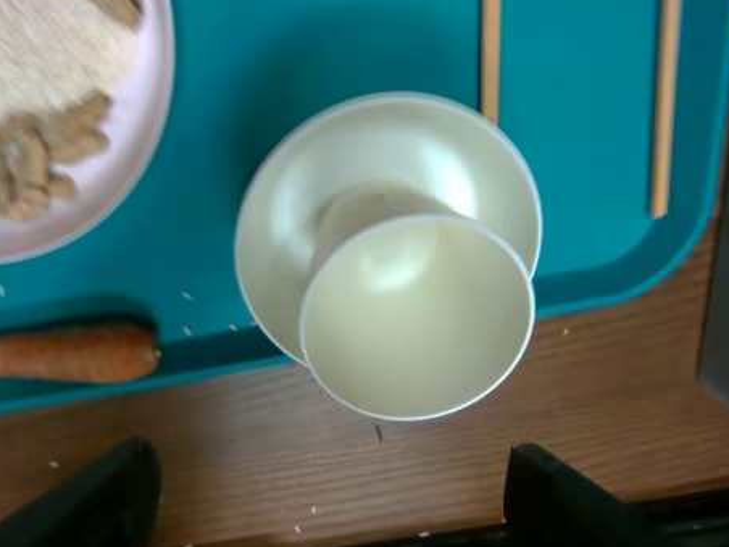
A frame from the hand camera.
1. Out of the desk located at (221, 447) and the tray located at (302, 54), which one is the farther away?
a: the desk
b: the tray
a
2. Let me check the distance from pixel (383, 492) to the desk located at (221, 447).
a: 8 inches
b: 4 inches
b
3. The bowl located at (397, 262): less than 14 inches from camera?
a: Yes
b: No
a
4. Give me the depth of pixel (499, 189).
a: 13 inches
b: 8 inches
c: 5 inches
d: 21 inches
b
